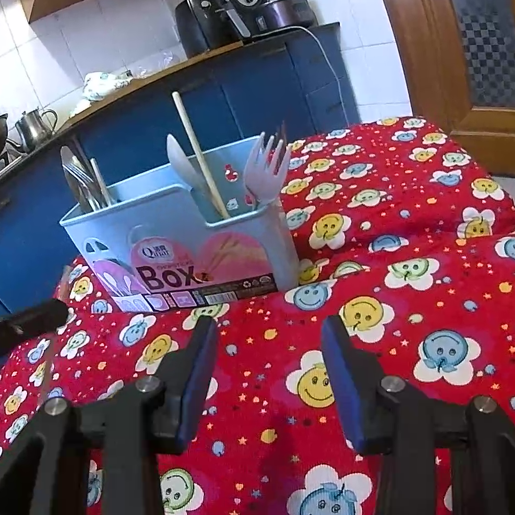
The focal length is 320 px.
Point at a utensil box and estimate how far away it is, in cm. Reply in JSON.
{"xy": [160, 249], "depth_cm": 23.5}
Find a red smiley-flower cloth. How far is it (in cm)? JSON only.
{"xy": [412, 246], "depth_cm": 24.4}
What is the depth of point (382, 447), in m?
0.06
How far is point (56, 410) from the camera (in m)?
0.06
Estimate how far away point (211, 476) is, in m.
0.14
